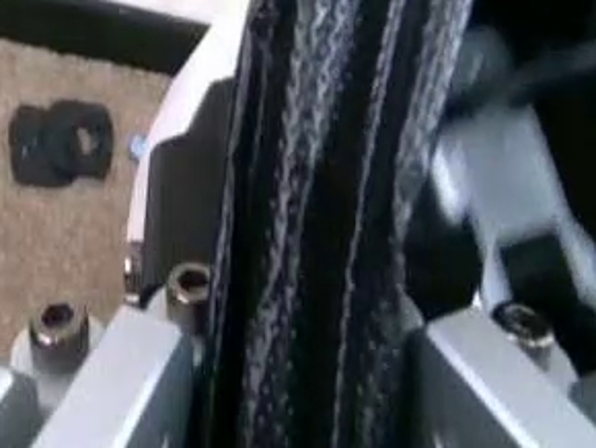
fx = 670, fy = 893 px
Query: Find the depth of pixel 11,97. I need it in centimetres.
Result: roughly 51.8 centimetres
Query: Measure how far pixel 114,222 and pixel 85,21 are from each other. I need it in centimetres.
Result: roughly 13.6 centimetres
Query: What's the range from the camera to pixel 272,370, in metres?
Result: roughly 0.083 metres
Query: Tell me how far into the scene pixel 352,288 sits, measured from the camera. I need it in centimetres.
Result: roughly 8.3 centimetres
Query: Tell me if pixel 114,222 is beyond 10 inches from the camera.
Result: yes
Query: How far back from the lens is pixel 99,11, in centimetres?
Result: roughly 54.4 centimetres
